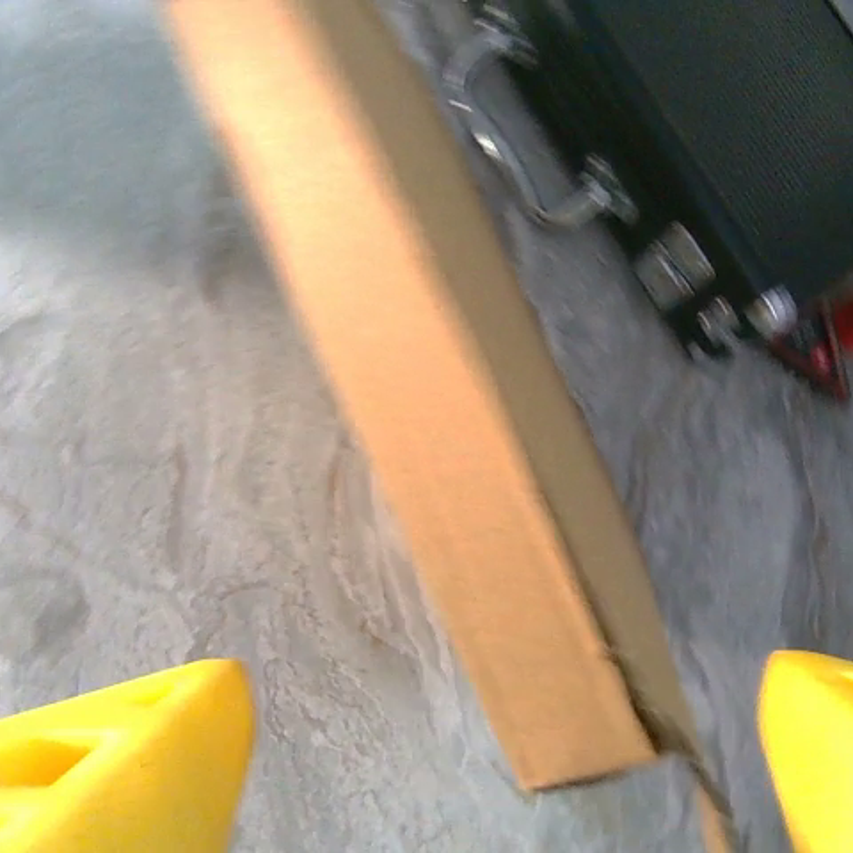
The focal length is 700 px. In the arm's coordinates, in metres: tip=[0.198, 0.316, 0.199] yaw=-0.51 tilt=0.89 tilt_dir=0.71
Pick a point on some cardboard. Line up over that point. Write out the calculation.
Cardboard: at (413, 310)
Going straight down, the gripper lands at: (313, 698)
Gap right in the image ≈ -0.006 m, after correcting for the viewing angle (in raw pixels, the point is right of the landing spot)
Gap up in the image ≈ 0.076 m
Image right, in the arm's axes = (cos(yaw), sin(yaw)) = (cos(-0.51), sin(-0.51)) = (0.873, -0.488)
Image up, in the arm's axes = (-sin(yaw), cos(yaw)) = (0.488, 0.873)
Move = gap right · image right + gap up · image up = -0.006 · (0.873, -0.488) + 0.076 · (0.488, 0.873) = (0.032, 0.069) m
Goal = tip + move = (0.198, 0.316) + (0.032, 0.069) = (0.230, 0.385) m
Length of the move = √(0.032² + 0.069²) = 0.076 m
Lined up before moving (within 0.02 m)? 0.076 ≥ 0.02, so no
